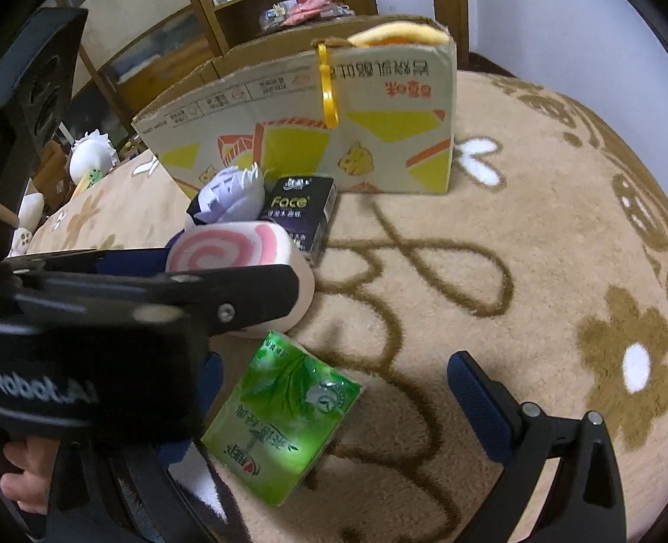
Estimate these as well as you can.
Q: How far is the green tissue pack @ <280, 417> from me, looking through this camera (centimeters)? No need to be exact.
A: 10 centimeters
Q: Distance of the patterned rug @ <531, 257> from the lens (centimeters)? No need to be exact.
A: 14 centimeters
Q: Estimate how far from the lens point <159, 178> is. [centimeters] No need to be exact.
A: 31 centimeters
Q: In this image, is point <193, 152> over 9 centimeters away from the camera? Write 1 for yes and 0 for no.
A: 1
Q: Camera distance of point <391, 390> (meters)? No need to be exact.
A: 0.13 meters
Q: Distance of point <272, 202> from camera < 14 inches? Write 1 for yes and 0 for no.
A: 1
